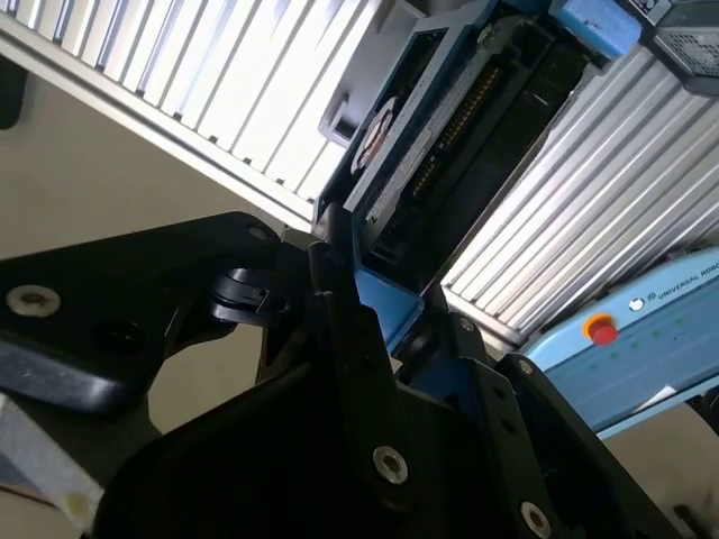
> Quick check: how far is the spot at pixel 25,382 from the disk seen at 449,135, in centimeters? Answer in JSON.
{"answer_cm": 11.1}
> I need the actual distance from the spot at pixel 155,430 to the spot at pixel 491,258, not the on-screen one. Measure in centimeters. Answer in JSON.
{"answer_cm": 50.1}
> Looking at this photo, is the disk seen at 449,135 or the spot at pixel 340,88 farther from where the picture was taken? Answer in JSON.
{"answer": "spot at pixel 340,88"}
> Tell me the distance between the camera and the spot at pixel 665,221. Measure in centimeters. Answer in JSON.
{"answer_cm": 50.6}
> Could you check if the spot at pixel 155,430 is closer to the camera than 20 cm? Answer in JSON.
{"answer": true}
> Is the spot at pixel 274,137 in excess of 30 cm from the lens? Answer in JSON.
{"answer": true}
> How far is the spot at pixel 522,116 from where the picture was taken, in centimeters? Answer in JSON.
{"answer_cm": 12.0}
